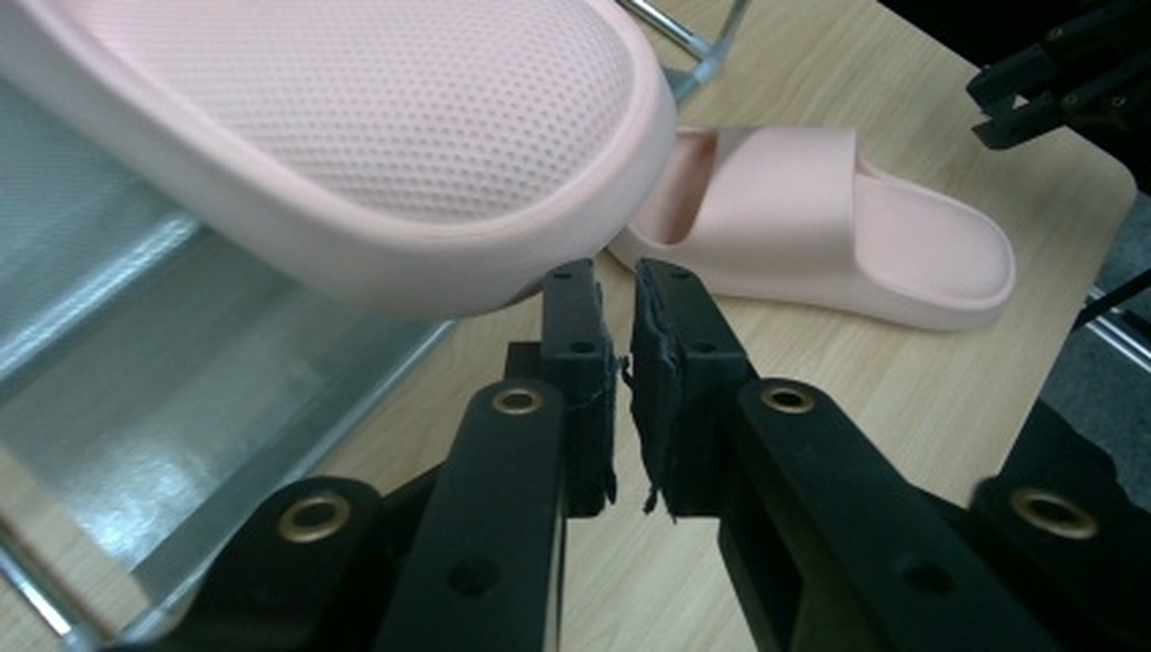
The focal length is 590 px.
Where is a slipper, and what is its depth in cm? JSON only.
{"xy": [772, 213], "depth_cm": 30.4}
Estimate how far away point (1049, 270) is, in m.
0.391
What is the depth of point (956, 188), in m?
0.407
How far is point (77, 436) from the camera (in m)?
0.282
